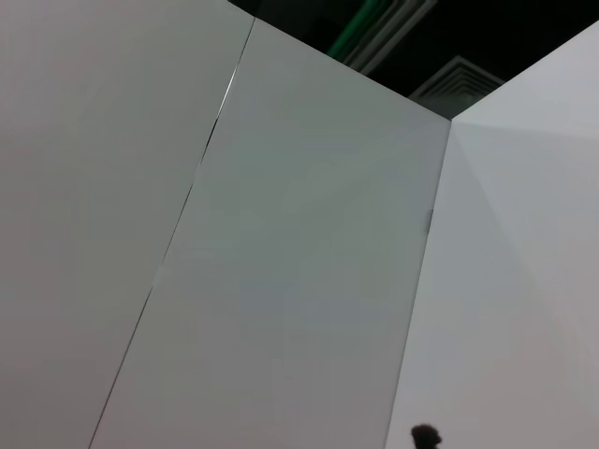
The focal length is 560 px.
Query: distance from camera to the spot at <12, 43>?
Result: Approximately 70.2 cm.
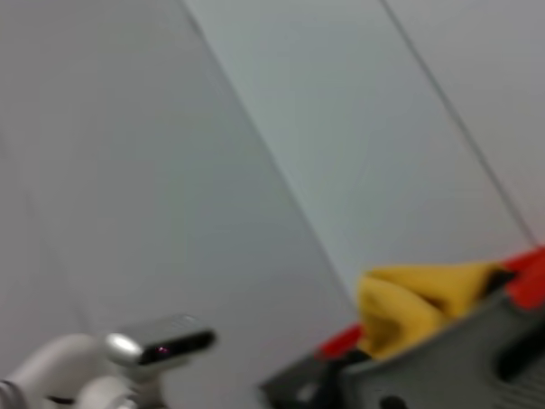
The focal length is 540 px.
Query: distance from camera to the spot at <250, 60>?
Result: Approximately 90.9 cm.
